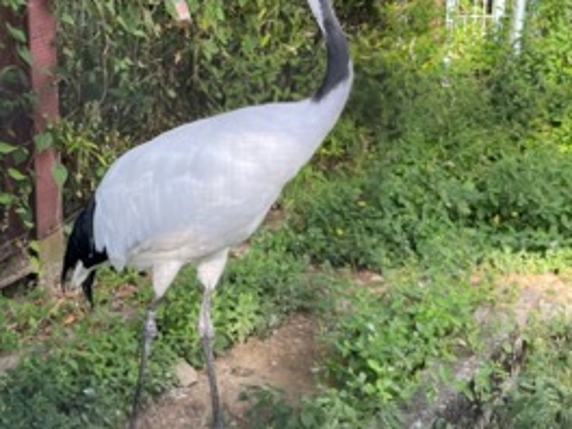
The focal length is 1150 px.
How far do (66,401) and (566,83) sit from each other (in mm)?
3646

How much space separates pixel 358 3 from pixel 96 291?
2.68 m

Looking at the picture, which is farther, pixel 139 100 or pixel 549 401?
pixel 139 100

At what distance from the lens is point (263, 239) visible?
17.1ft

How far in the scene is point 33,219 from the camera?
4.65m

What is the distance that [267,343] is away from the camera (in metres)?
4.52

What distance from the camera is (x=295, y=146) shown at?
383 centimetres

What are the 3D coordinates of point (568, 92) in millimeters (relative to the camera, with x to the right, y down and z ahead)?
(1472, -646, 6288)

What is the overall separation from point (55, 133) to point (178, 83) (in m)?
1.19

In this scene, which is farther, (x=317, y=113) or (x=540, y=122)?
(x=540, y=122)

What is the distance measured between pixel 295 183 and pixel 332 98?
1842mm

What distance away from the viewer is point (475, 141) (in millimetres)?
6013

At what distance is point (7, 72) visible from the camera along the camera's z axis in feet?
14.3

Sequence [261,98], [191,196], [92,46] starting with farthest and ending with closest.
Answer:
[261,98], [92,46], [191,196]

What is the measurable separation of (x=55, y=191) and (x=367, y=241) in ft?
4.49

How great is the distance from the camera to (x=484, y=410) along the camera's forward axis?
3894 mm

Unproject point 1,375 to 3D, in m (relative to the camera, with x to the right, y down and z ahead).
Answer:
(-0.96, 0.55, 3.81)

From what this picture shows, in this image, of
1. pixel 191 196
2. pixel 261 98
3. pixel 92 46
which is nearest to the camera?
pixel 191 196

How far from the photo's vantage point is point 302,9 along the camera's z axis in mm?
6306

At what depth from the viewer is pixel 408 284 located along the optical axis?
14.7ft

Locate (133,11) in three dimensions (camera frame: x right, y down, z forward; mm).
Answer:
(-697, -928, 5216)

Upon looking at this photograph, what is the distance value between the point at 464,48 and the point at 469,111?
2.18 ft

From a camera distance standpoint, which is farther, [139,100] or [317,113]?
[139,100]
